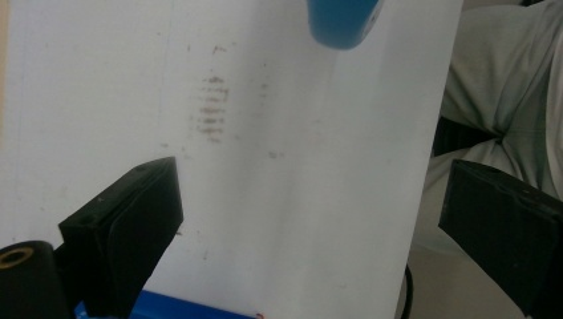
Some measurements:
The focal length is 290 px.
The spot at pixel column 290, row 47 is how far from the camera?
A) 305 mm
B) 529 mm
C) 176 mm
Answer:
A)
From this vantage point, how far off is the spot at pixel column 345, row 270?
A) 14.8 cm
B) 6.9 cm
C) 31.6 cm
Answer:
C)
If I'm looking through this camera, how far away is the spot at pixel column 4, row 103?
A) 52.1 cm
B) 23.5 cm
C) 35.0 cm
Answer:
C)
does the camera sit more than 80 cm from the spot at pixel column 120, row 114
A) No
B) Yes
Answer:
A)
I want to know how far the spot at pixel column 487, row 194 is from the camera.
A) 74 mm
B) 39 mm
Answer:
A)
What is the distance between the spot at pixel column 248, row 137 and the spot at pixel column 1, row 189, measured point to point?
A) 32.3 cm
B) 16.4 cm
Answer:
A)
